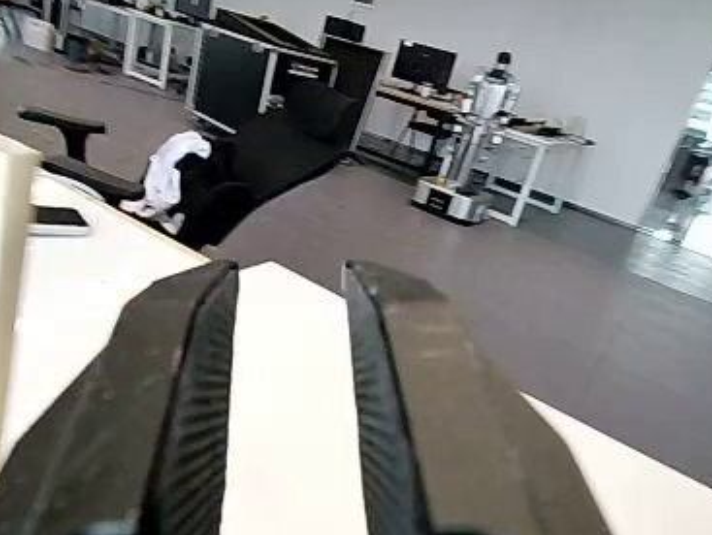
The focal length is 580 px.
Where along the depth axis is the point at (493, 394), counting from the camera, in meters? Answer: about 0.063 meters
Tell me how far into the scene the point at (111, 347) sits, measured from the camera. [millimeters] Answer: about 67 millimeters
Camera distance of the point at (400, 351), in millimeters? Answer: about 66 millimeters
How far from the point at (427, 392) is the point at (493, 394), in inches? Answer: about 0.3 inches
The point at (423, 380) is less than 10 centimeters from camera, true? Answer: yes
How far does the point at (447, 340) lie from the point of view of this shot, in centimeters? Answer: about 6.8 centimeters
